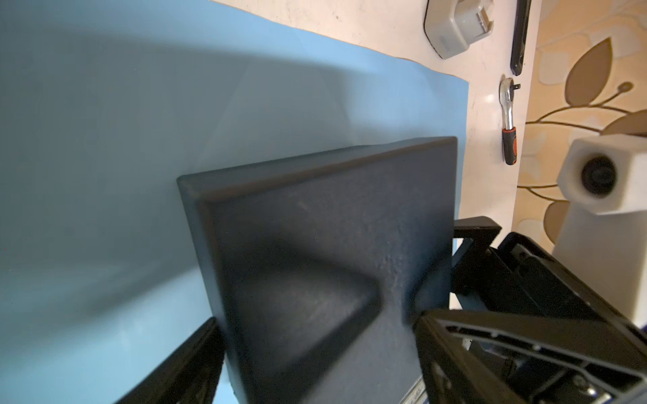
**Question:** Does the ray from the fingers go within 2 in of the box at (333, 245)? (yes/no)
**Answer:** Yes

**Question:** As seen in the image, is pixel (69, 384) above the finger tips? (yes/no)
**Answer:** No

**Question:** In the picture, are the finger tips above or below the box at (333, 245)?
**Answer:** Below

